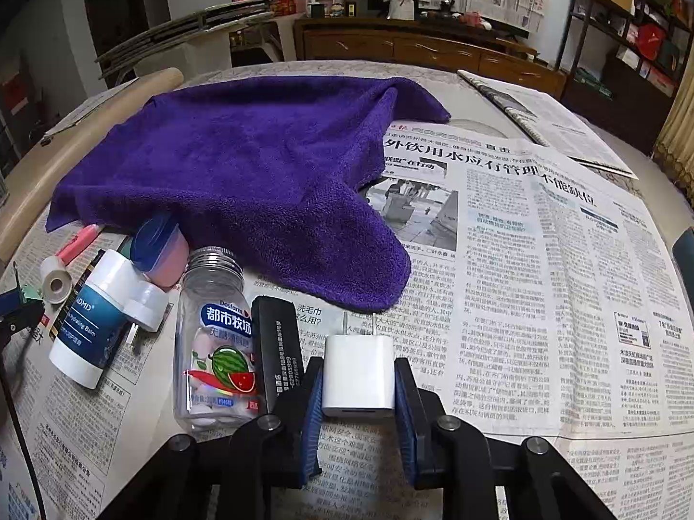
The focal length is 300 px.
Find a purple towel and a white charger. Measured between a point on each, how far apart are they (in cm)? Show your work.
Purple towel: pixel (260, 164), depth ≈ 20.3 cm
White charger: pixel (358, 364), depth ≈ 10.2 cm
Offset across the image ≈ 14.4 cm
Depth offset = 20.3 - 10.2 = 10.1 cm
Distance = sqrt(offset across the image^2 + depth offset^2) = sqrt(14.4^2 + 10.1^2) = 17.6 cm
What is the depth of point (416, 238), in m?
0.17
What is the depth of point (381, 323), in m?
0.14
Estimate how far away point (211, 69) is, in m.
1.09
